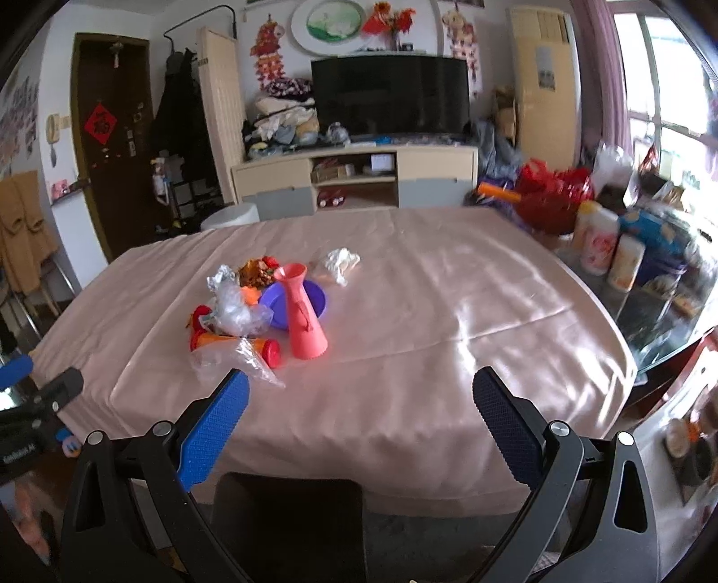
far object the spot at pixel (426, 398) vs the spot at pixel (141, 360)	spot at pixel (141, 360)
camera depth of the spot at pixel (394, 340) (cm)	27
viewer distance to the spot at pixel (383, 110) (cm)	155
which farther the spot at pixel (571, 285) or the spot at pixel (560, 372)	spot at pixel (571, 285)
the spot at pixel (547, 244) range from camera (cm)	42
